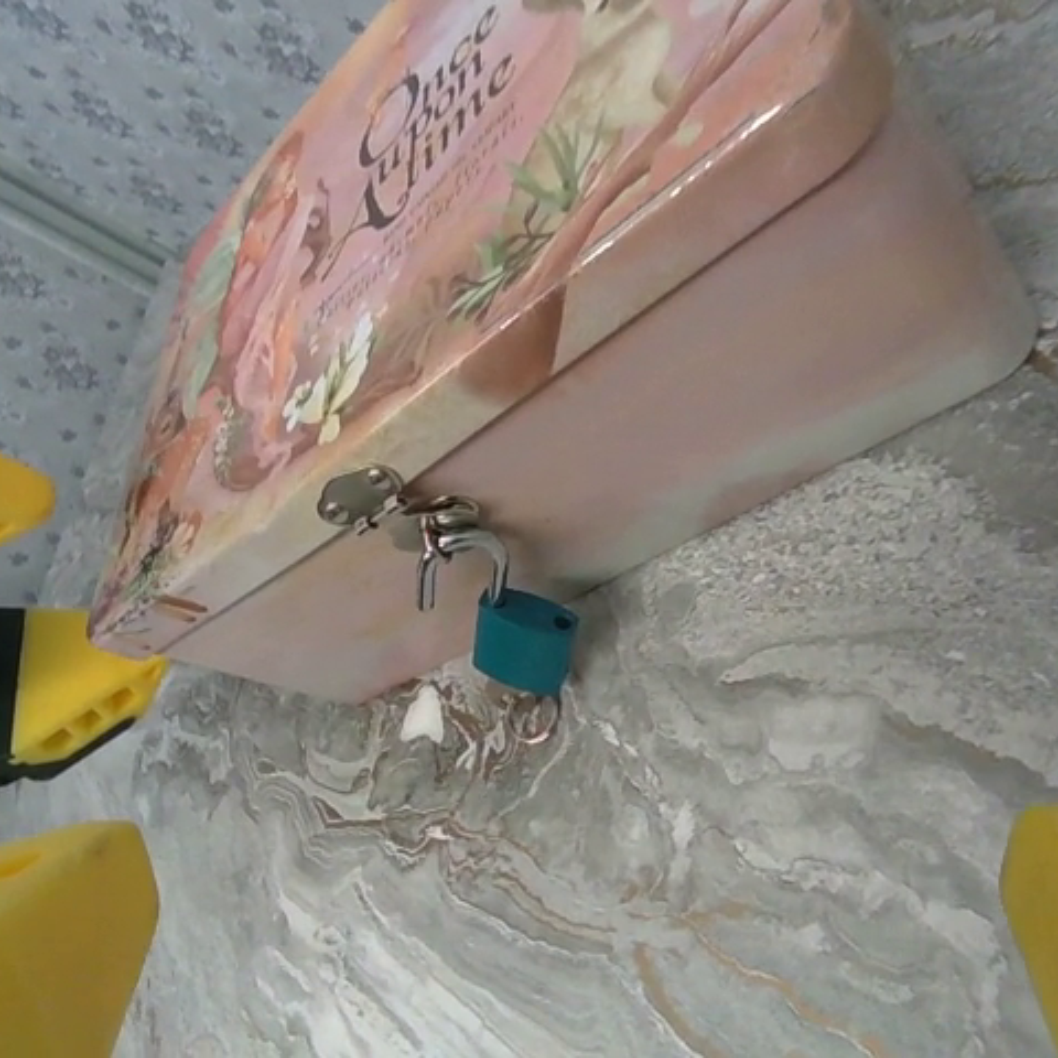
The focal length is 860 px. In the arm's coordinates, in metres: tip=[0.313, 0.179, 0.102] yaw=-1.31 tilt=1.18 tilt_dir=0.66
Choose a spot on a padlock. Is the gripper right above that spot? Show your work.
Padlock: at (525, 640)
Where the gripper would land: (928, 932)
Offset right in the picture ≈ -0.069 m
Offset up in the picture ≈ 0.069 m
Picture right, in the arm's axes = (cos(yaw), sin(yaw)) = (cos(-1.31), sin(-1.31)) = (0.258, -0.966)
Picture up, in the arm's axes = (-sin(yaw), cos(yaw)) = (0.966, 0.258)
Move = offset right × picture right + offset up × picture up = -0.069 × (0.258, -0.966) + 0.069 × (0.966, 0.258) = (0.049, 0.084) m
New position = tip + move = (0.313, 0.179) + (0.049, 0.084) = (0.362, 0.263) m
Length of the move = √(0.049² + 0.084²) = 0.097 m
Lined up (within 0.02 m)? 0.097 ≥ 0.02, so no
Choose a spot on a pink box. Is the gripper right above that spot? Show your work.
Pink box: at (743, 375)
Where the gripper would land: (928, 932)
Offset right in the picture ≈ 0.009 m (measured parallel to the ground, though from here the point appears left of the landing spot)
Offset up in the picture ≈ 0.092 m
Picture right, in the arm's axes = (cos(yaw), sin(yaw)) = (cos(-1.31), sin(-1.31)) = (0.258, -0.966)
Picture up, in the arm's axes = (-sin(yaw), cos(yaw)) = (0.966, 0.258)
Move = offset right × picture right + offset up × picture up = 0.009 × (0.258, -0.966) + 0.092 × (0.966, 0.258) = (0.091, 0.015) m
New position = tip + move = (0.313, 0.179) + (0.091, 0.015) = (0.404, 0.194) m
Length of the move = √(0.091² + 0.015²) = 0.092 m
Lined up (within 0.02 m)? 0.092 ≥ 0.02, so no
